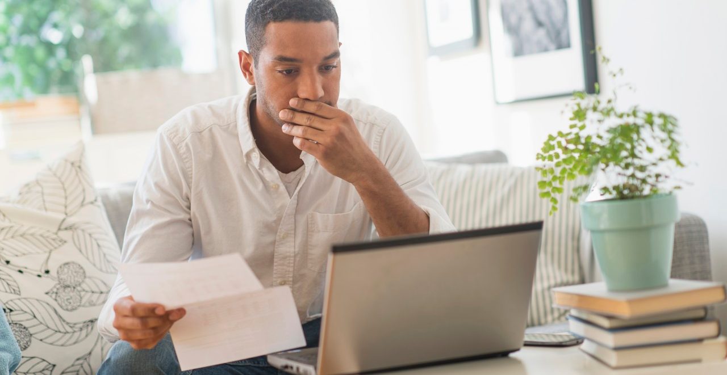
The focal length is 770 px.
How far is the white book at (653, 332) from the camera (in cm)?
98.1
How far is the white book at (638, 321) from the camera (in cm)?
99.0
